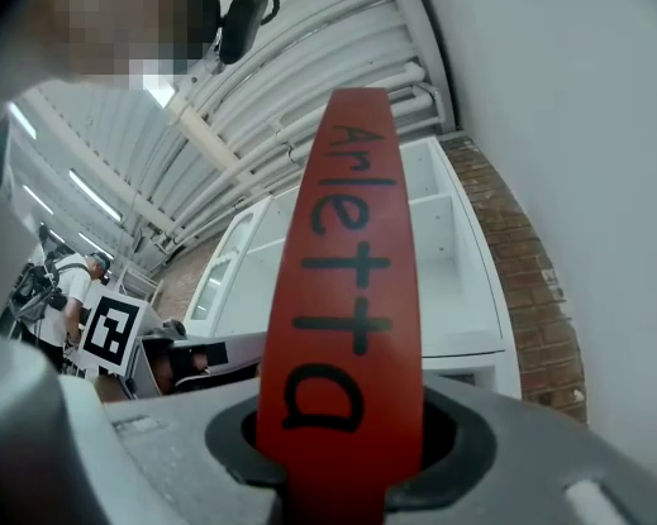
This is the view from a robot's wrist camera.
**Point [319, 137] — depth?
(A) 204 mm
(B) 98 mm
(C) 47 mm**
(B) 98 mm

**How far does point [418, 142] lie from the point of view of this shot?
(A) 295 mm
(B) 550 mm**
(B) 550 mm

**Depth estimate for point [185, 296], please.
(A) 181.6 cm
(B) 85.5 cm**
(A) 181.6 cm

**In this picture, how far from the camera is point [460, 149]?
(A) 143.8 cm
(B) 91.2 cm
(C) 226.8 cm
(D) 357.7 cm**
(B) 91.2 cm

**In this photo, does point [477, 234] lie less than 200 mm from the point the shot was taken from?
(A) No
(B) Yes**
(A) No

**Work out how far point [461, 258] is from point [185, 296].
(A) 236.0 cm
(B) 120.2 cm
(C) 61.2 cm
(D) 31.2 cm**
(A) 236.0 cm

